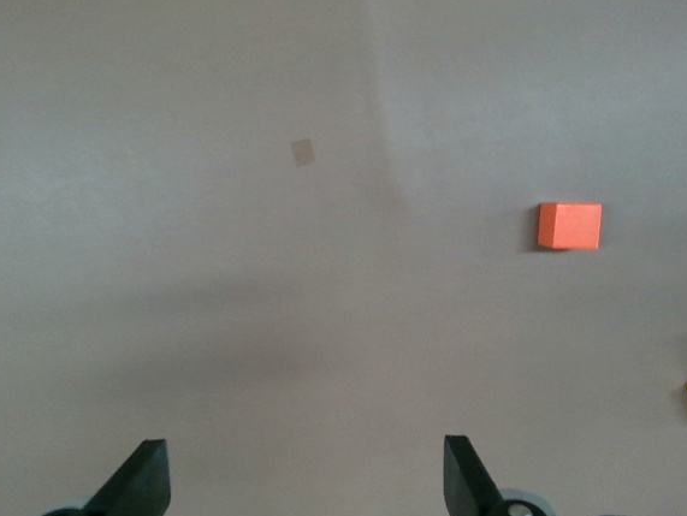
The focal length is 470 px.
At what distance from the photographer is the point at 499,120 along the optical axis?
53.8 centimetres

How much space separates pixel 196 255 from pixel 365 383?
0.27 metres

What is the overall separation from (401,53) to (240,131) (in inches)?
8.12

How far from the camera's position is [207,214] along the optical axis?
56.9 cm

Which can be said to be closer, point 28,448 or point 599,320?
point 599,320

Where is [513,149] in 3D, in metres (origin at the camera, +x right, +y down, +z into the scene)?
(0.196, -0.125, 0.542)

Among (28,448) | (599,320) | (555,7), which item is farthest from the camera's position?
(28,448)

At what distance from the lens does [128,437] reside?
0.61 meters

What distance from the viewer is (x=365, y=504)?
0.61 m

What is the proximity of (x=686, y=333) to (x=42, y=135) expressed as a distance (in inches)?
32.20

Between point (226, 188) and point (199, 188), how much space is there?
0.03 meters

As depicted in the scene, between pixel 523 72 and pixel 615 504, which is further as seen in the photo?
pixel 615 504

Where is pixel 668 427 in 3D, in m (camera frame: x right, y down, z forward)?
(0.405, 0.212, 0.576)

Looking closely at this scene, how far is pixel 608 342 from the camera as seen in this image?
0.57m

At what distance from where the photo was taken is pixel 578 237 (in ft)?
1.66

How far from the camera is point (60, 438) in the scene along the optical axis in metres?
0.62

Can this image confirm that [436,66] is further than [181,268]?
No

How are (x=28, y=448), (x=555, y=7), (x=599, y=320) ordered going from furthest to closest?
(x=28, y=448), (x=599, y=320), (x=555, y=7)

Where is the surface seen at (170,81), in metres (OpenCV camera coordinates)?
(-0.204, -0.208, 0.550)

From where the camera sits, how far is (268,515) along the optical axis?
0.62 metres

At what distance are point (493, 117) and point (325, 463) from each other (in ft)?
1.57

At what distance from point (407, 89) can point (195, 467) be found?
55.2cm

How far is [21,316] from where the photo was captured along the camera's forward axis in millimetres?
598
